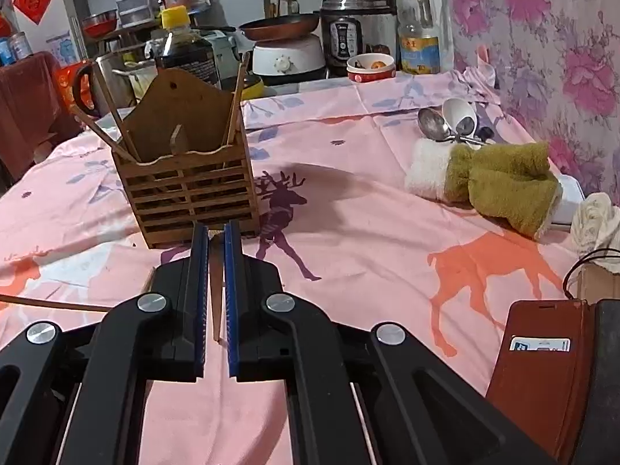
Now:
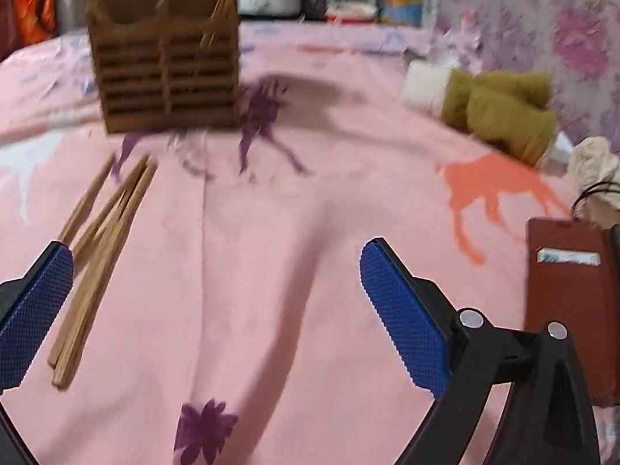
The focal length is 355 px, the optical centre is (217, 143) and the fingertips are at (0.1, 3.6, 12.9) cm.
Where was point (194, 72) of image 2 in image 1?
[214, 193]
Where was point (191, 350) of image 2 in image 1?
[211, 431]
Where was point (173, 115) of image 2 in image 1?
[201, 228]
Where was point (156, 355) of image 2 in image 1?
[185, 433]
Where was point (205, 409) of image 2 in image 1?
out of view
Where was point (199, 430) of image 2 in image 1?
out of view
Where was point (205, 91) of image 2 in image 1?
[225, 207]
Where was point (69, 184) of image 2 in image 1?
[120, 298]
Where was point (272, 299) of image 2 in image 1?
[265, 399]
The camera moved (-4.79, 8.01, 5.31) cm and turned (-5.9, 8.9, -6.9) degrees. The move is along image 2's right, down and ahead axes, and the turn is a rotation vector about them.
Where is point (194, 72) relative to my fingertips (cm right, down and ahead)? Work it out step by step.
In image 1: (214, 193)
Lens distortion: small
Corrected for the turn = (214, 193) rotated by (5.9, -8.9, 6.9) degrees = (155, 153)
Shift in y = 153 - 72 = 81 px
Pixels from centre = 153 - 143 = 10 px
Depth = (focal length * move down - pixels from centre * move ahead) / shift = (355 * 8.01 - 10 * 5.31) / 81 = (2843.55 - 53.1) / 81 = 2790.45 / 81 = 34.4 cm
Right of the camera = (x - centre x) * depth / focal length = (194 - 217) * 34.4 / 355 = -2.2 cm
Down from the camera = (y - centre y) * depth / focal length = (72 - 143) * 34.4 / 355 = -6.9 cm
From the fingertips = (right, down, depth) - fingertips = (-2.2, -6.9, 34.4) - (0.1, 3.6, 12.9) = (-2.3, -10.5, 21.5) cm
Would the fingertips close on that exact spot? no
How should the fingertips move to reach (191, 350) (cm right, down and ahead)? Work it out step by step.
In image 1: (211, 431)
Lens distortion: too large to triangulate
Depth by eye ≈ 15.6 cm
Right of the camera ≈ -1.3 cm
Down from the camera ≈ 10.4 cm
From the fingertips = (right, down, depth) - fingertips = (-1.3, 10.4, 15.6) - (0.1, 3.6, 12.9) = (-1.4, 6.8, 2.7) cm
Would the fingertips close on that exact spot? no
